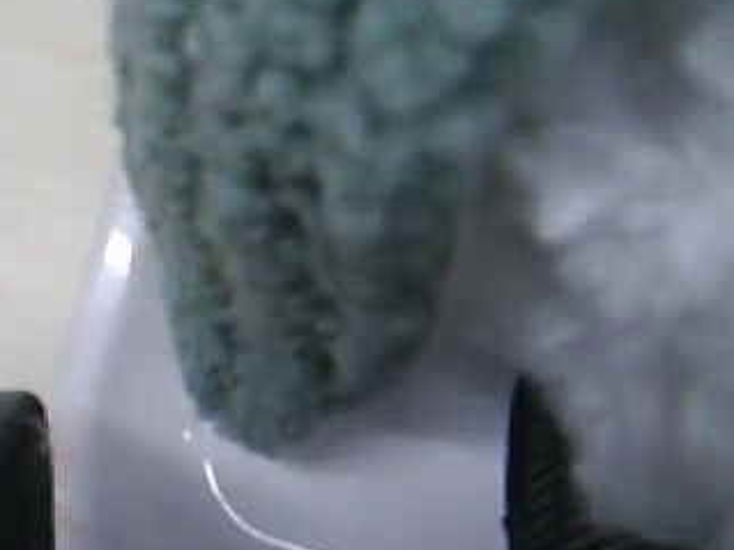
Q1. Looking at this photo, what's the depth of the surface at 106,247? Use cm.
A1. 15.5 centimeters

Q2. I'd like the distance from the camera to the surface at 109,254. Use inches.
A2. 6.1 inches

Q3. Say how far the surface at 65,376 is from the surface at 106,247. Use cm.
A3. 1.9 centimeters

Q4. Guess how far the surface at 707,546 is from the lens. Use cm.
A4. 8.4 centimeters

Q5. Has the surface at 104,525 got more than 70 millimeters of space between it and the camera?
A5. Yep

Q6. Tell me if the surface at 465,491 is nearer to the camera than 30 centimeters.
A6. Yep

